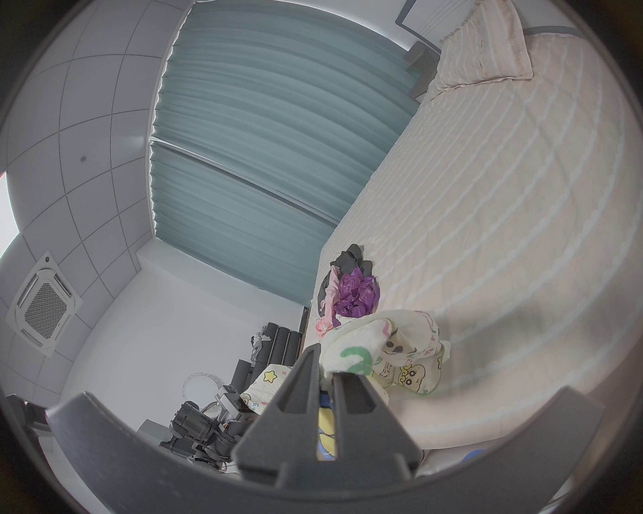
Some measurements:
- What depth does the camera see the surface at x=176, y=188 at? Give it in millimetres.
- 1670 mm
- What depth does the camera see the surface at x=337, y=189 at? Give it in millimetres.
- 1589 mm
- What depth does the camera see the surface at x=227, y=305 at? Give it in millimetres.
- 2244 mm
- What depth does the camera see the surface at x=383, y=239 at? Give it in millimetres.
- 694 mm
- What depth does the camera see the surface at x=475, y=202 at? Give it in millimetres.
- 322 mm
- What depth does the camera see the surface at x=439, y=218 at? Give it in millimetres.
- 432 mm
